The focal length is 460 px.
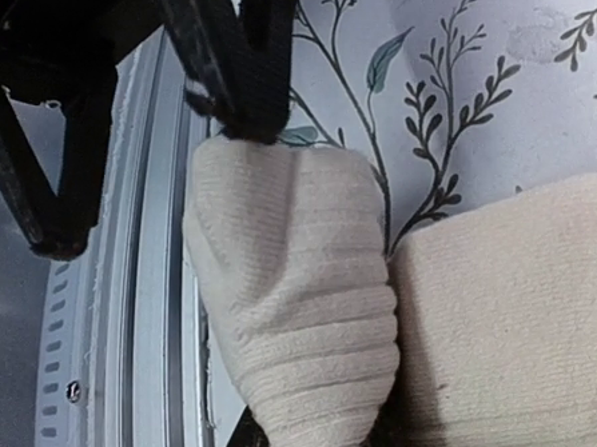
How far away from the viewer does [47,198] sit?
103 millimetres

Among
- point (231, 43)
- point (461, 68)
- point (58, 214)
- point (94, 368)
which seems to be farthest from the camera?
point (94, 368)

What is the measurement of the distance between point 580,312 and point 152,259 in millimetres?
157

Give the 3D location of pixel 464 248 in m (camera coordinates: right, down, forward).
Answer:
(0.034, 0.006, 0.091)

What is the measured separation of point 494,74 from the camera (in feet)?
0.393

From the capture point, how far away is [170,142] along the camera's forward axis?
0.208m

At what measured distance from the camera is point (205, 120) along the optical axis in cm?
19.8

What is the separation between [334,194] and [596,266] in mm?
53

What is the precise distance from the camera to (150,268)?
0.594 ft

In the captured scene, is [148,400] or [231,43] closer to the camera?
[231,43]

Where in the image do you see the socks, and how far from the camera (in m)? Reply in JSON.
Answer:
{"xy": [307, 272], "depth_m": 0.082}

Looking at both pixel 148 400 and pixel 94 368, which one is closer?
pixel 148 400

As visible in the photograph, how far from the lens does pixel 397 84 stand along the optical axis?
0.140 m

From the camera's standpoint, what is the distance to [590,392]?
69mm

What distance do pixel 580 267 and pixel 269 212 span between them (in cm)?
6.1

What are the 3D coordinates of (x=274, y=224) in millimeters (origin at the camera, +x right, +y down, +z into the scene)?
(-4, 0, 85)

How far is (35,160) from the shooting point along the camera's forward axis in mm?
104

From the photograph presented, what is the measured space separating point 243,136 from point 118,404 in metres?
0.141
